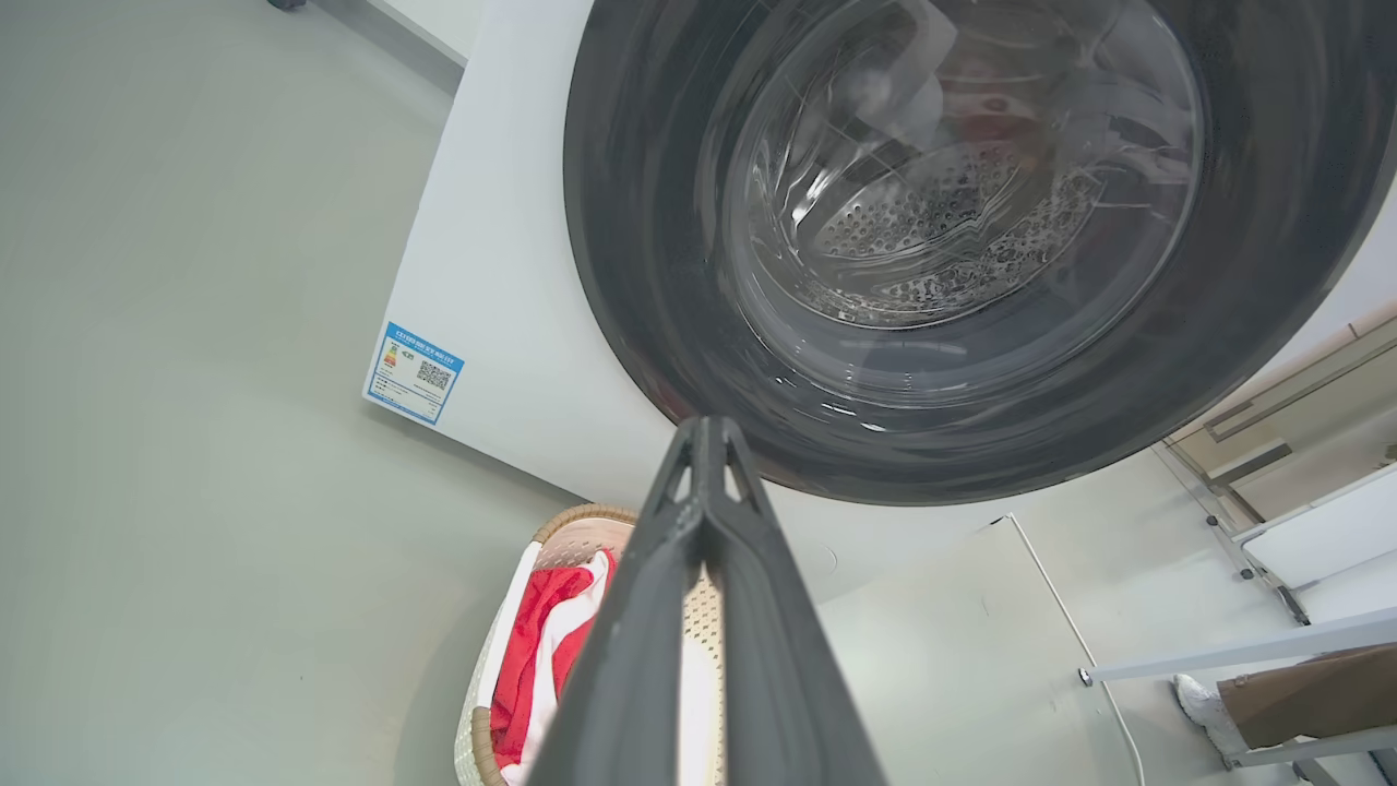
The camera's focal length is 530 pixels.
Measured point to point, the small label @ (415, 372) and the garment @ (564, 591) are 25 cm apart.
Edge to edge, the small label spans 7 cm.
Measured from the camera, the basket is 47 cm away.
